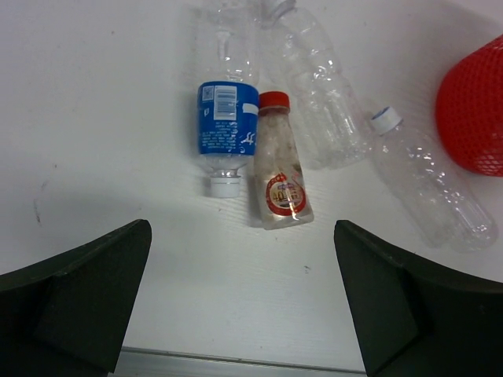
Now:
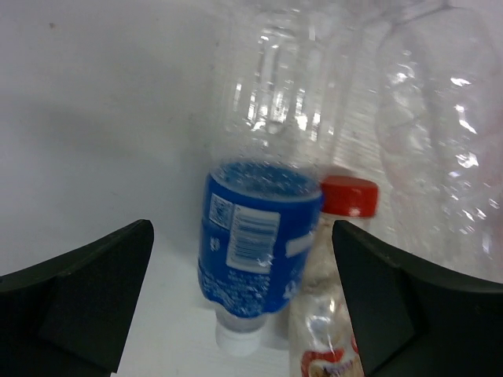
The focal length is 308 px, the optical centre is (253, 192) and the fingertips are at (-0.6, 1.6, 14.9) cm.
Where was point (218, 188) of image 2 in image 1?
[205, 83]
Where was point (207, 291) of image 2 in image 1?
[204, 146]
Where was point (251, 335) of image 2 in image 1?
[234, 180]
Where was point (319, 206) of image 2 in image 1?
[257, 92]
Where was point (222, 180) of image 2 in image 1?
[207, 81]
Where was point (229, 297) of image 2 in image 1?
[217, 140]
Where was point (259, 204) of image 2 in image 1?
[226, 83]
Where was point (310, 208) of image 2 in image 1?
[252, 89]
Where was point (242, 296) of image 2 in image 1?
[224, 136]
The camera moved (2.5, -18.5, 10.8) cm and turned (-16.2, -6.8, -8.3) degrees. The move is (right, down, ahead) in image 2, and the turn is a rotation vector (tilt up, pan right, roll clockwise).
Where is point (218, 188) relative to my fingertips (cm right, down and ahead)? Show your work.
Same point in image 1: (205, 83)
Lens distortion: small
Corrected for the turn = (205, 83) rotated by (16.2, 6.8, 8.3) degrees = (263, -32)
Disparity in y = -32 − 188 = -220 px
Pixels from centre = -32 − 192 = -224 px
Depth = (focal length × move down − pixels from centre × move ahead) / disparity = (308 × (-18.5) − (-224) × 10.8) / (-220) = (-5698 − (-2419.2)) / (-220) = -3278.8 / (-220) = 14.9 cm
Right of the camera = (x − centre x) × depth / focal length = (218 − 253) × 14.9 / 308 = -1.7 cm
Down from the camera = (y − centre y) × depth / focal length = (188 − 192) × 14.9 / 308 = -0.2 cm
From the fingertips = (right, down, depth) − fingertips = (-1.7, -0.2, 14.9) − (-0.6, 1.6, 14.9) = (-1.1, -1.8, 0.0) cm
Between the fingers? maybe
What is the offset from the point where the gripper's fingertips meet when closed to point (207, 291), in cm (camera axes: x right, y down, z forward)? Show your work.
Same point in image 1: (204, 146)
Lens distortion: small
Corrected for the turn = (204, 146) rotated by (16.2, 6.8, 8.3) degrees = (253, 47)
Disparity in y = 47 − 291 = -244 px
Pixels from centre = 47 − 192 = -145 px
Depth = (focal length × move down − pixels from centre × move ahead) / disparity = (308 × (-18.5) − (-145) × 10.8) / (-244) = (-5698 − (-1566)) / (-244) = -4132 / (-244) = 16.9 cm
Right of the camera = (x − centre x) × depth / focal length = (207 − 253) × 16.9 / 308 = -2.5 cm
Down from the camera = (y − centre y) × depth / focal length = (291 − 192) × 16.9 / 308 = 5.4 cm
From the fingertips = (right, down, depth) − fingertips = (-2.5, 5.4, 16.9) − (-0.6, 1.6, 14.9) = (-1.9, 3.8, 2.0) cm
Between the fingers? no
